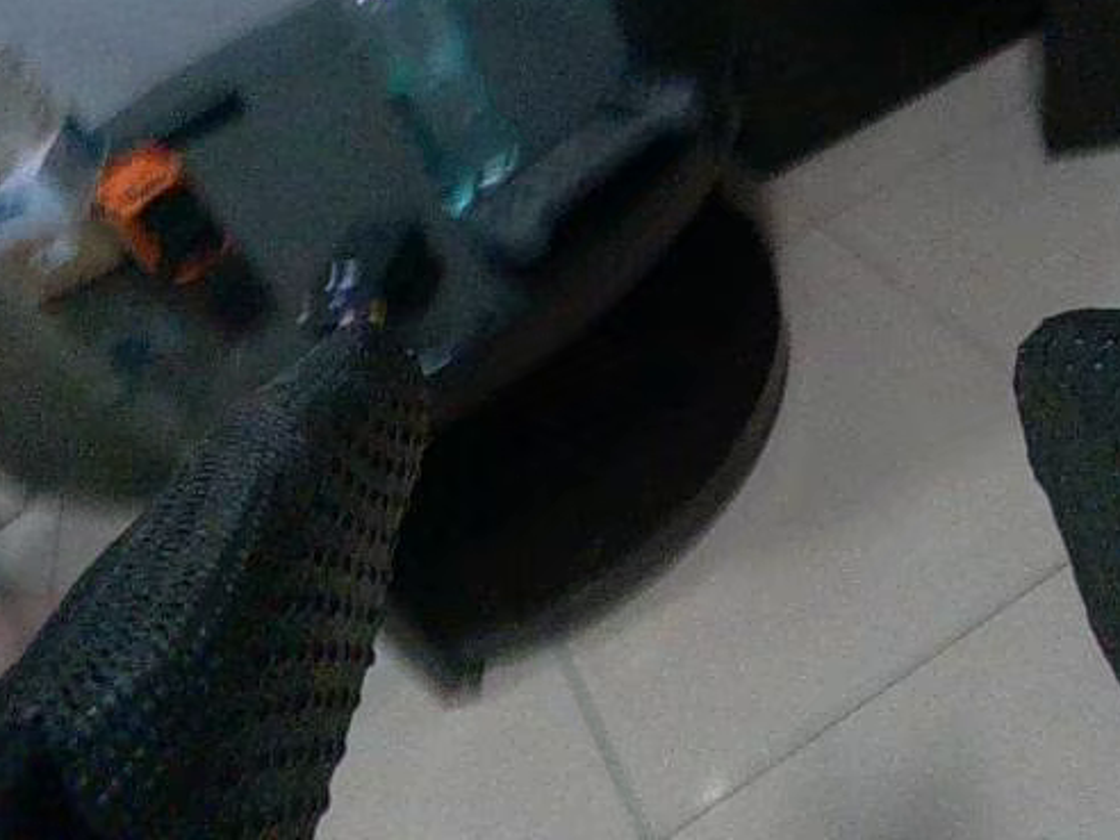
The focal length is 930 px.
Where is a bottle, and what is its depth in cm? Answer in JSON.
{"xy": [410, 30], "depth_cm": 64.6}
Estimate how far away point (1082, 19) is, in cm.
103.1
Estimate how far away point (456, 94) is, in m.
0.677
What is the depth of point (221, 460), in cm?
7.1
